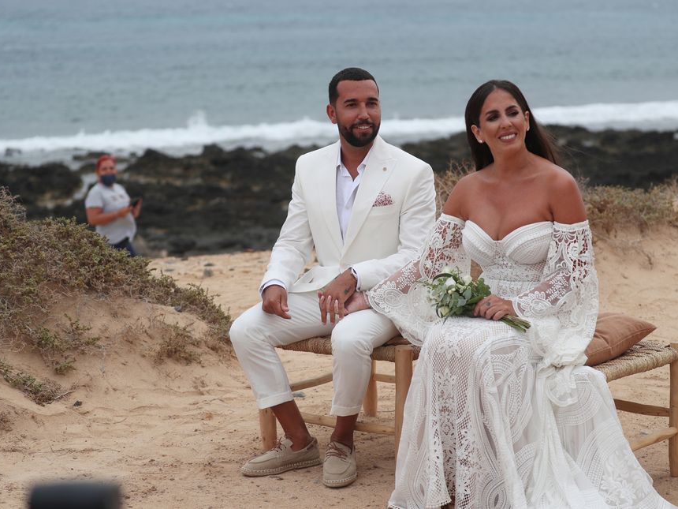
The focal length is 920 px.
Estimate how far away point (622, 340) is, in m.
4.41
